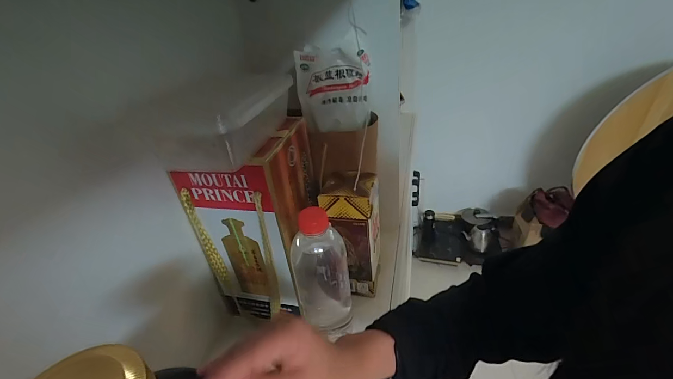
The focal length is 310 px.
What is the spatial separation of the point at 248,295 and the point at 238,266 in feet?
0.241

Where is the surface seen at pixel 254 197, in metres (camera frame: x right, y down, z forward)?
(-0.105, 0.011, 0.397)

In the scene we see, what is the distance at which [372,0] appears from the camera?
501 mm

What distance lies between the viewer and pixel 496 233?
172.3cm

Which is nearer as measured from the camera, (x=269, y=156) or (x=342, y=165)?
(x=269, y=156)

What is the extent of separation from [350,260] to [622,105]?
1.272 m

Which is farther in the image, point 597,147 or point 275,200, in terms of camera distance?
point 597,147

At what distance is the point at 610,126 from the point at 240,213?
1.415 metres

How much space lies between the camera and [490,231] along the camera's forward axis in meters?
1.697

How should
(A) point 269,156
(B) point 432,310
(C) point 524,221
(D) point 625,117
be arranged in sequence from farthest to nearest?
(C) point 524,221
(D) point 625,117
(A) point 269,156
(B) point 432,310

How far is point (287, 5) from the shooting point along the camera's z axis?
449 mm

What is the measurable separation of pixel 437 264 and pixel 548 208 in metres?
0.597

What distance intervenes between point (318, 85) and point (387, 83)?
2.180 ft

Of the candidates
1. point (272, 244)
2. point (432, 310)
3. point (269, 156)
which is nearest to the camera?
point (432, 310)

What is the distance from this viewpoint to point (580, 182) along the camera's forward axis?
48.26 inches

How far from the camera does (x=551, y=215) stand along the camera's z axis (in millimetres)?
1425

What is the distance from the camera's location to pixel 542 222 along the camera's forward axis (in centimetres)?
143.1

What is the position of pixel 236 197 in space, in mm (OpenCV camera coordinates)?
(-133, 11, 412)

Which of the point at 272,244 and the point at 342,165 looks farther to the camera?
the point at 342,165

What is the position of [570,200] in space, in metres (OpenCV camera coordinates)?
(1.061, 0.048, 1.411)

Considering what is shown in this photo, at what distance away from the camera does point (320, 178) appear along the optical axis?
0.536 m

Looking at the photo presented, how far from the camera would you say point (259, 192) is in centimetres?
39.4

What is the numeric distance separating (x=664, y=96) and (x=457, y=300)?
1361 mm
